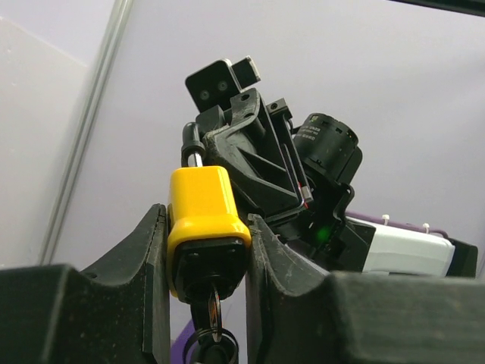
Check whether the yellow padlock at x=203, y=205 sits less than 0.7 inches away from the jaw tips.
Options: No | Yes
No
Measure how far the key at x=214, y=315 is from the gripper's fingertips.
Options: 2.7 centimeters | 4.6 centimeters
4.6 centimeters
